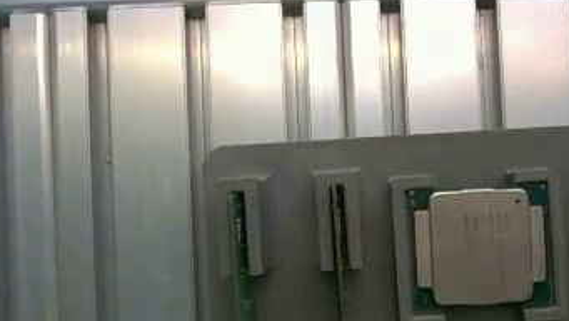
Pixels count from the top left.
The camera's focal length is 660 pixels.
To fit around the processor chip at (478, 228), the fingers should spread four centimetres.
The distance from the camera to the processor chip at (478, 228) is twenty-five centimetres.
